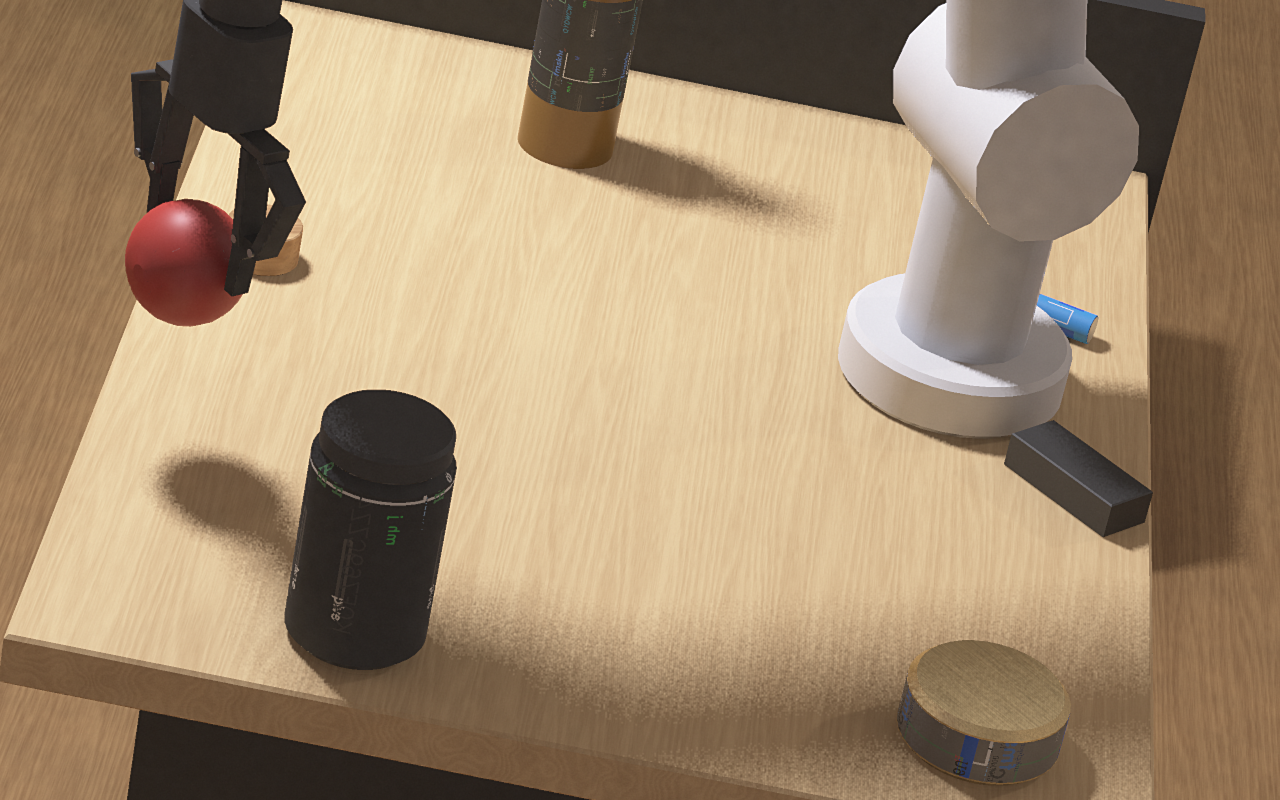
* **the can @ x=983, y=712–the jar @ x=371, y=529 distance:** 1 foot
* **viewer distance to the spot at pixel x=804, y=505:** 8 feet
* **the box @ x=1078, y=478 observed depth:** 8 feet
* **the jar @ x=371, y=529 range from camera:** 7 feet
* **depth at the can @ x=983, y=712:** 7 feet
